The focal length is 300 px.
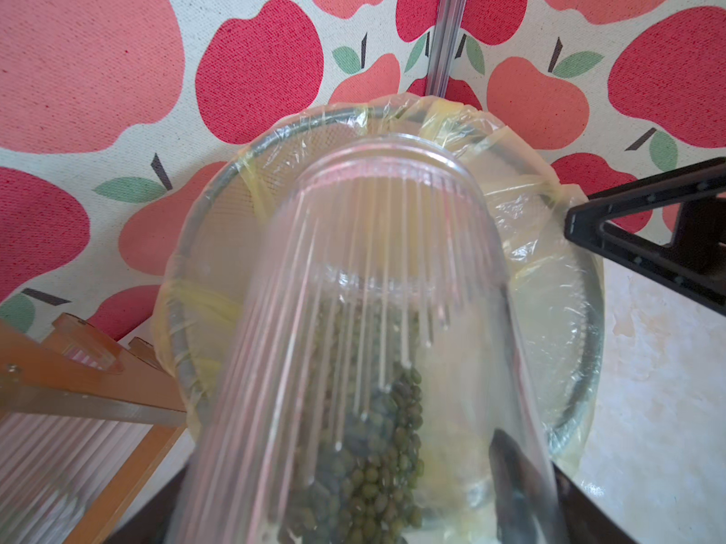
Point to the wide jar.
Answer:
(362, 282)

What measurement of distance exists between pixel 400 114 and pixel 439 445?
0.641 feet

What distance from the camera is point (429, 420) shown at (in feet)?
0.260

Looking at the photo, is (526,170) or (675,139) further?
(675,139)

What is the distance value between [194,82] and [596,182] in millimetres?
643

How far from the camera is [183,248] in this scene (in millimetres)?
177

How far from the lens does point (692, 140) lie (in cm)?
41.3

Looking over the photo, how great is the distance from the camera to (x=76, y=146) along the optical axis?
0.289 metres

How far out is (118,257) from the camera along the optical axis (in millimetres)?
378

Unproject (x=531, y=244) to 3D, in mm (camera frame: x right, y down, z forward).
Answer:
(98, -15, 175)

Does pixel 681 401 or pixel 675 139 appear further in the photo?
pixel 675 139

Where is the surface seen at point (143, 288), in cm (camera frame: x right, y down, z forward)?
(-30.3, 2.1, 42.7)

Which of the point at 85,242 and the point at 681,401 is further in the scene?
the point at 681,401

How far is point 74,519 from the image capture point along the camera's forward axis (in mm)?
315

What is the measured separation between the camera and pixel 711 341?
41.7 centimetres

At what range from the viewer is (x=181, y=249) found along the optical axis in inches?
6.91

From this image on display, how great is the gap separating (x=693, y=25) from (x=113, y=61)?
0.633 meters

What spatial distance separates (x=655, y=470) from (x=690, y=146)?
1.338 feet
